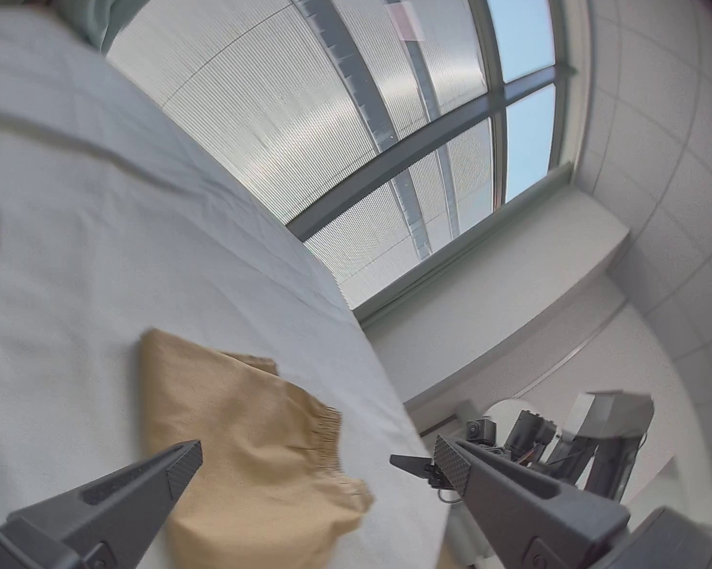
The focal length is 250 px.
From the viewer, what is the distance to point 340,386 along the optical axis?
55.2 centimetres

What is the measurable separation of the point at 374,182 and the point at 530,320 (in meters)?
1.60

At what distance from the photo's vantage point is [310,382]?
438 mm

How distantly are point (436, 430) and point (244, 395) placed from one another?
256.3cm

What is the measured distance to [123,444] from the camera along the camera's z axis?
0.11 meters

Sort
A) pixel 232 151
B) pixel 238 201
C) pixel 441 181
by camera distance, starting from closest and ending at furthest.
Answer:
pixel 238 201 → pixel 232 151 → pixel 441 181

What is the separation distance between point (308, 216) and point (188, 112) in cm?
82.9

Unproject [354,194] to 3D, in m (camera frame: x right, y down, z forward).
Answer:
(0.000, -0.512, 1.408)

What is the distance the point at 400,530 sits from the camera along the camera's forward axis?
1.141 feet

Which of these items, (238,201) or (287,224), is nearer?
(238,201)

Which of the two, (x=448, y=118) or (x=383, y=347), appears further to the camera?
(x=383, y=347)

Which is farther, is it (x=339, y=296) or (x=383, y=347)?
(x=383, y=347)

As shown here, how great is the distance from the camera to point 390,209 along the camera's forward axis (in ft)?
5.40

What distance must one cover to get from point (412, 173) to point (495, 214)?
3.384 ft

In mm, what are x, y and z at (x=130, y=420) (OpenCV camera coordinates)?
(-170, 100, 124)

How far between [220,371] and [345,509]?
0.20 m

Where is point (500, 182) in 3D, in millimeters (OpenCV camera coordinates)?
(1281, -910, 2036)

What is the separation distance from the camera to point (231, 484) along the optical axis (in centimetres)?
15.2

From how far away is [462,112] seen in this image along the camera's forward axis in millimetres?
1378

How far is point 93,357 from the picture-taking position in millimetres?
123

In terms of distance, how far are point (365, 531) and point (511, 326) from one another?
6.610 ft

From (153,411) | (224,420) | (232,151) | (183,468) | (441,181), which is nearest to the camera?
(183,468)

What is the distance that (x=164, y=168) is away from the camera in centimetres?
41.4
